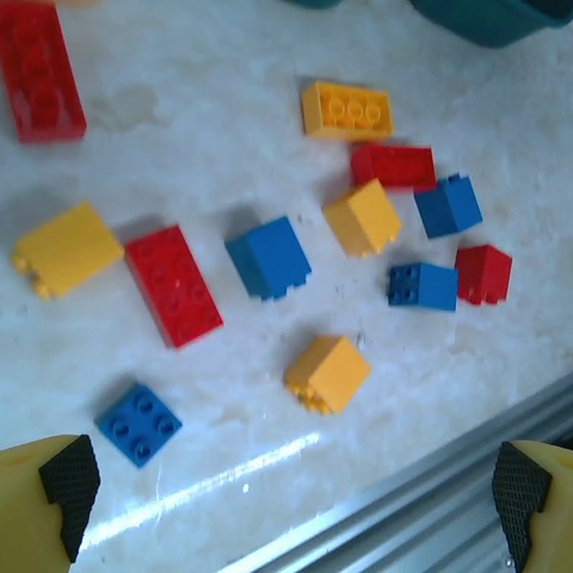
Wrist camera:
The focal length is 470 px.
Suppose the lens is sharp at the distance of the blue brick at pixel (449, 209). Is the yellow lego at pixel (73, 247) blurry from being behind the focus or in front of the focus?
[1] in front of the focus
[2] behind the focus
Answer:
1
To push the blue brick at pixel (449, 209) away from the yellow lego at pixel (73, 247), which side of the blue brick at pixel (449, 209) does my hand go on, left or right, from the camera's view?
[1] left
[2] right
Answer:
1
If someone viewed this photo upside down, would the blue lego at pixel (139, 424) look lower than the yellow lego at pixel (73, 247) to them?
[1] yes
[2] no
Answer:
2
Leave the leftmost of the two items and take the other. Which one gets taken, the blue lego at pixel (139, 424) or the blue brick at pixel (449, 209)?
[1] the blue brick
[2] the blue lego
Answer:
1
To bring the camera into contact with one of the blue lego at pixel (139, 424) or the blue brick at pixel (449, 209), which needs less travel?
[1] the blue lego
[2] the blue brick
Answer:
1
